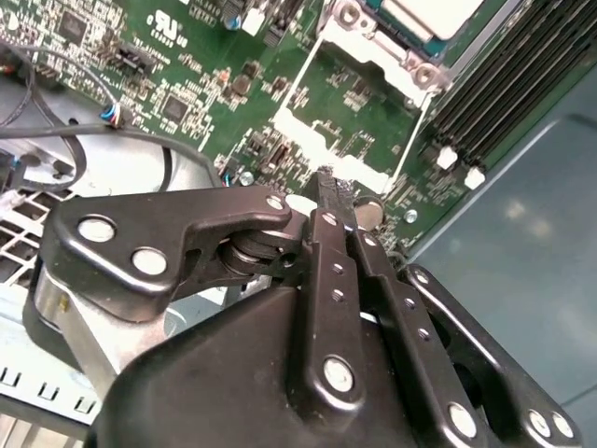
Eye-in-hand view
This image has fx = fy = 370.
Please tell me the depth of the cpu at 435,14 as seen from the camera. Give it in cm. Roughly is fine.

16 cm

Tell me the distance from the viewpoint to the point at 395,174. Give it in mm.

209 mm

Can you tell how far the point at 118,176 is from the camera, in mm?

231 mm

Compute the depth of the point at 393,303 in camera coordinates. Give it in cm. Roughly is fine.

9 cm

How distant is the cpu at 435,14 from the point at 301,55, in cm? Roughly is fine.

6 cm

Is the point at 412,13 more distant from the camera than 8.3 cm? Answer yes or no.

Yes

